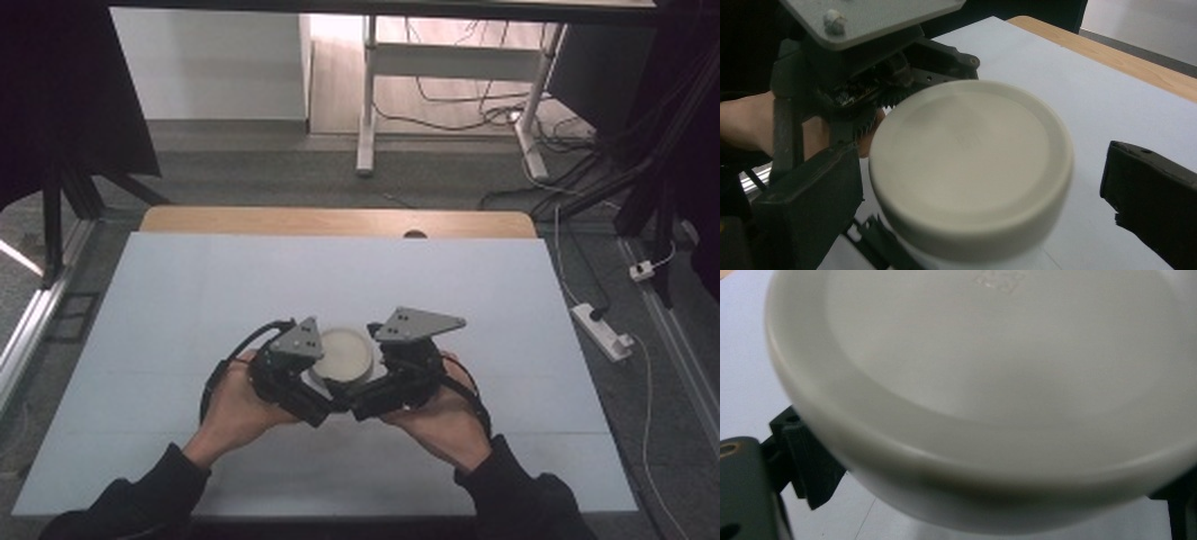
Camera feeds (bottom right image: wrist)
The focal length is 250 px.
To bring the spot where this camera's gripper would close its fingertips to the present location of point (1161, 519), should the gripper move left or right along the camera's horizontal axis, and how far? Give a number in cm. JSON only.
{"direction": "right", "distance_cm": 13.9}

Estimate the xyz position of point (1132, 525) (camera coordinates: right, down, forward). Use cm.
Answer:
(12.2, 8.5, 17.0)

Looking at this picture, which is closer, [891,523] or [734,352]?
[891,523]

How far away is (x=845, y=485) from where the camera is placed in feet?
0.581

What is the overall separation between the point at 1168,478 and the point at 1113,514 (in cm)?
13.6

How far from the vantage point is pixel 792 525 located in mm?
162

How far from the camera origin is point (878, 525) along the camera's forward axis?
0.164 meters

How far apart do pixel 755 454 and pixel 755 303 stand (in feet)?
0.993

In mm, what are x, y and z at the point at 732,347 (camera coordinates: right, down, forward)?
(-225, -58, 241)

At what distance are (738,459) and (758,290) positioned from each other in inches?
12.81

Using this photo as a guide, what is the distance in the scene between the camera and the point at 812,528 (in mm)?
162

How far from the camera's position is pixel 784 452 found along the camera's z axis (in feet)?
0.230

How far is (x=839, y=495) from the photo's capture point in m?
0.173

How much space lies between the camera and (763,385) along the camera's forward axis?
0.219 meters

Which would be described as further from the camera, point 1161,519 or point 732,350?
point 732,350

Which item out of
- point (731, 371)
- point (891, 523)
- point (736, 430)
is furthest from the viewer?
point (731, 371)

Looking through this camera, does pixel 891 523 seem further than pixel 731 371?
No

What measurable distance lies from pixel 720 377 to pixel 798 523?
0.163 m

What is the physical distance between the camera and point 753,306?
0.897 feet

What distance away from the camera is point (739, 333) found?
0.251 metres

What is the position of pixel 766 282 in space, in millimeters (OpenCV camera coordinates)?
(-237, -151, 299)

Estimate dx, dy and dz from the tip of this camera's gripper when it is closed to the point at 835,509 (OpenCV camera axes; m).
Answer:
(-0.090, 0.078, 0.061)

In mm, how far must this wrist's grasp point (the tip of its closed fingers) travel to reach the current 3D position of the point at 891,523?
114

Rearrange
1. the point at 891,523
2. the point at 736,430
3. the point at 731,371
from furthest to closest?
the point at 731,371 → the point at 736,430 → the point at 891,523

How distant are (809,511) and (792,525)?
1.2cm

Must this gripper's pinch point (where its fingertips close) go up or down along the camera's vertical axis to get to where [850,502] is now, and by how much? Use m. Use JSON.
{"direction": "down", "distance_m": 0.073}

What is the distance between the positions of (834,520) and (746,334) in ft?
0.722
